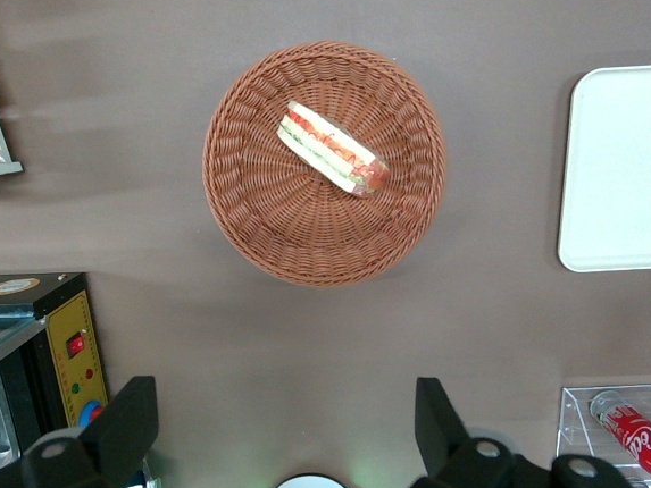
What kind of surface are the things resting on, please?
A plain, smooth grey surface.
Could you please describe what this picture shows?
A wrapped sandwich lies in a round woven basket on a grey surface, with a white tray, a red can in a clear container, a black and yellow device with buttons, and dark gripper fingers around the edges.
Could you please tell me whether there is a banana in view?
No, there isn't.
At what distance from the camera does point (205, 76) appear?
about 55.7 cm
